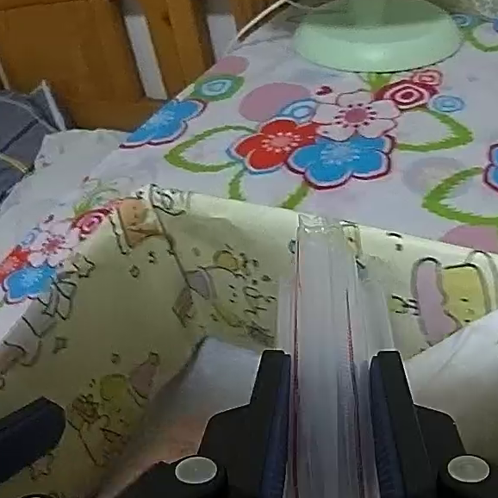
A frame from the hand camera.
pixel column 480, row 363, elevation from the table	9.0 cm.
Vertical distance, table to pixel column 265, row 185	0.0 cm.
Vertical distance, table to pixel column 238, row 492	14.4 cm.
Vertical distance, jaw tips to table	10.7 cm.
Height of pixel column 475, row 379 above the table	8.8 cm.
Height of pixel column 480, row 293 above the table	9.0 cm.
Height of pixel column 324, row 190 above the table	0.0 cm.
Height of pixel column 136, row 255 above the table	8.3 cm.
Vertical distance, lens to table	22.3 cm.
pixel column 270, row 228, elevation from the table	9.6 cm.
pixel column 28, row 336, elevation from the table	9.6 cm.
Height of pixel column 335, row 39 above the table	2.0 cm.
